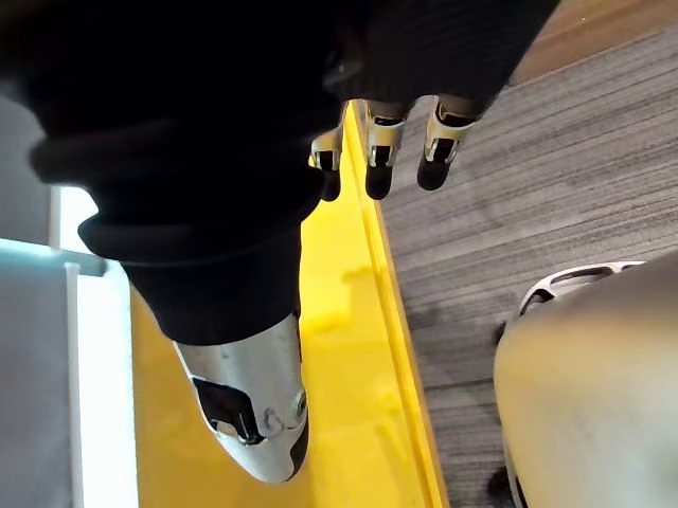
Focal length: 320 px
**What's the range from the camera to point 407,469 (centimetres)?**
about 32.2 centimetres

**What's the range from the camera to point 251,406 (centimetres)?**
about 7.2 centimetres

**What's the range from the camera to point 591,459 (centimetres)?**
about 12.6 centimetres

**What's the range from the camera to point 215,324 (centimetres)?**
about 6.1 centimetres

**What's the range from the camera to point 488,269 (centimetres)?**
about 56.1 centimetres

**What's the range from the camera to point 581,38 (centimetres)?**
about 46.7 centimetres

